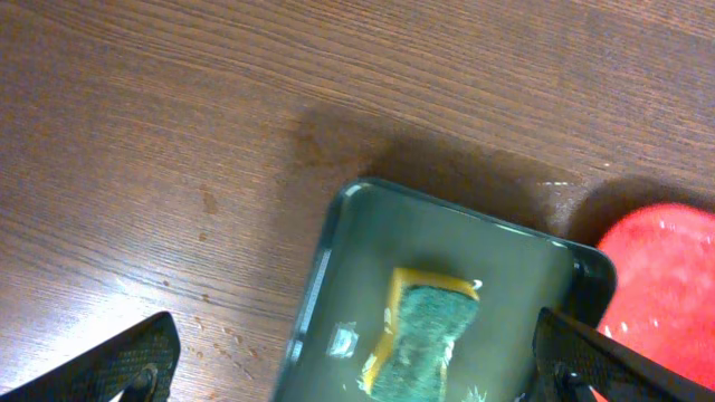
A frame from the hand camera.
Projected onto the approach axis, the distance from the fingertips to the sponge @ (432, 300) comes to 115 millimetres.
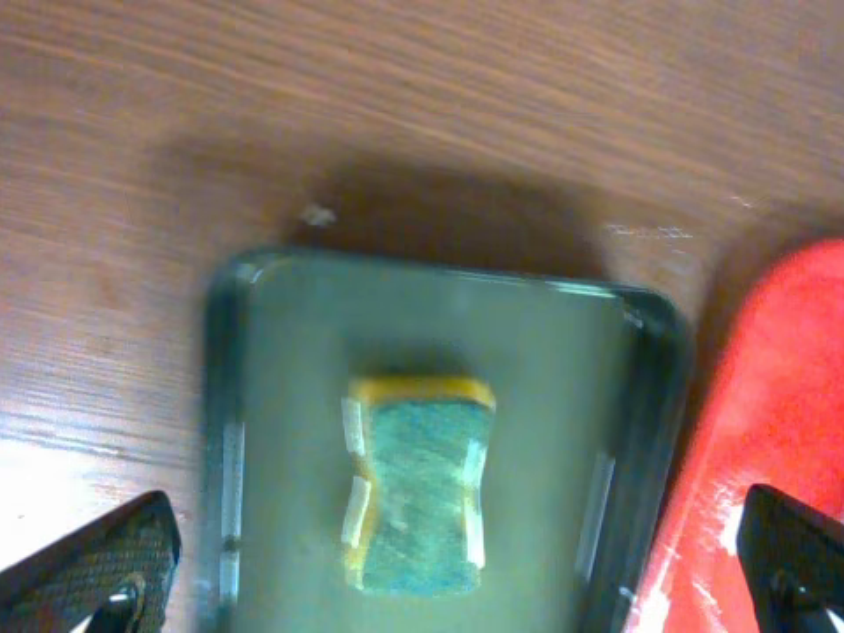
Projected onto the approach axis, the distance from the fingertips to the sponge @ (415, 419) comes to 128 millimetres.
